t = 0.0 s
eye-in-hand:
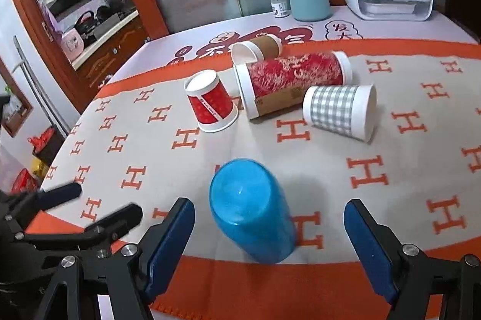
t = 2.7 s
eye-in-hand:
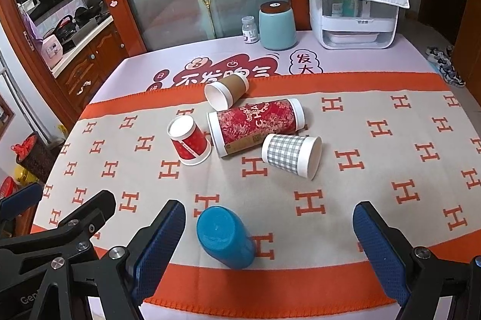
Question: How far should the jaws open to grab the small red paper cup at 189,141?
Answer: About 6.5cm

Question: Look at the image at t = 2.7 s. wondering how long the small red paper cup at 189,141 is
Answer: About 10.1cm

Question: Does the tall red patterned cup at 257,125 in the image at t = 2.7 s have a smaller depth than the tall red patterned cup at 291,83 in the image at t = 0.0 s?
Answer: No

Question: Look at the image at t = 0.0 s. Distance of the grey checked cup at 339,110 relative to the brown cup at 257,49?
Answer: About 22.2cm

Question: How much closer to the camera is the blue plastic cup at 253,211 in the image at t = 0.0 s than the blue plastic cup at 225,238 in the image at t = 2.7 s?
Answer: 9.6cm

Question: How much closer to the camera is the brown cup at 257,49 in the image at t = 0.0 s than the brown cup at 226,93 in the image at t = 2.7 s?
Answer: 8.2cm

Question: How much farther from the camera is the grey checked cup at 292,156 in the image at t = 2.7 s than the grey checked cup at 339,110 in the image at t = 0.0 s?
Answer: 9.6cm

